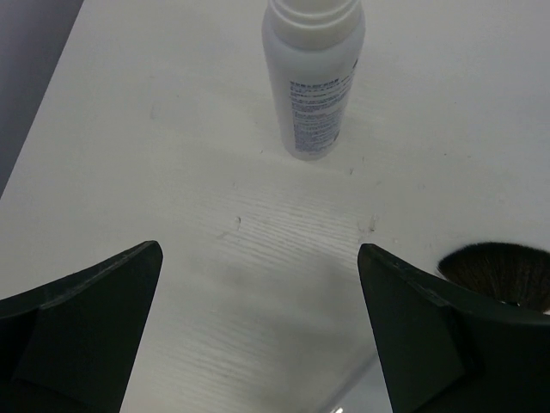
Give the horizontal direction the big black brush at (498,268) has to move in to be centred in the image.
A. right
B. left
B.
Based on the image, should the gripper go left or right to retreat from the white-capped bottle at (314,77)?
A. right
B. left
B.
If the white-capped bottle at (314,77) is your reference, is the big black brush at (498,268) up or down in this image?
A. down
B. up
A.
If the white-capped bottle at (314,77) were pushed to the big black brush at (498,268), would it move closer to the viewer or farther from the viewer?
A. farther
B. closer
A.
